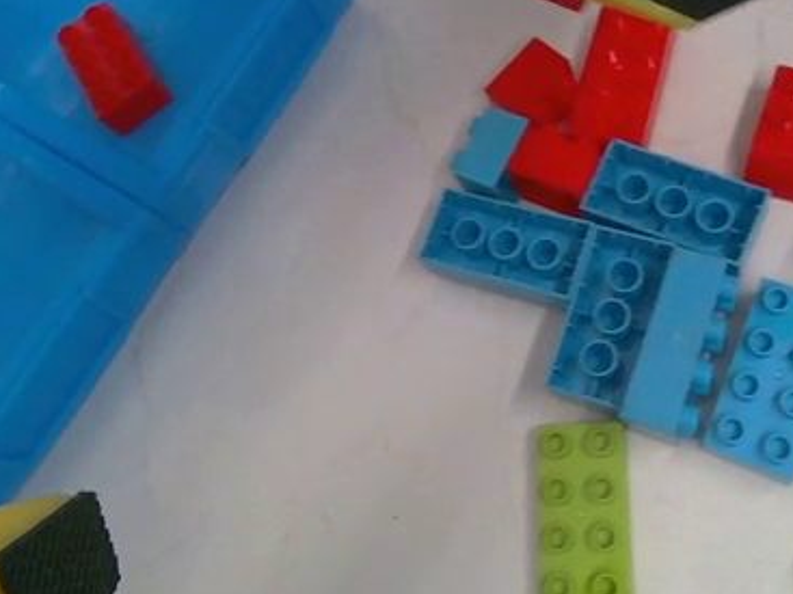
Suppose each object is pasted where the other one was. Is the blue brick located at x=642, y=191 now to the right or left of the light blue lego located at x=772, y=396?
right
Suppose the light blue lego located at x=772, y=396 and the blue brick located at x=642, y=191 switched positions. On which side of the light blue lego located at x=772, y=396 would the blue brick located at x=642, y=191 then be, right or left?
right
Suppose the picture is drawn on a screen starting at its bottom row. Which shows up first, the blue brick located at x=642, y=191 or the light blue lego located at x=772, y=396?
the light blue lego
